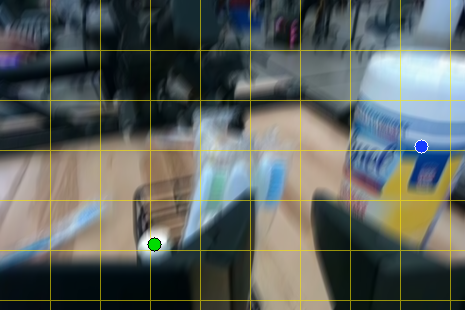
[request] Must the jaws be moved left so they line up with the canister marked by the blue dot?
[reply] No.
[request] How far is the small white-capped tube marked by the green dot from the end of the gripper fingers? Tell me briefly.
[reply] Looks like 0.145 metres.
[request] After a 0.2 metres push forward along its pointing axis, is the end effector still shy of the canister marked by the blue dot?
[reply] No.
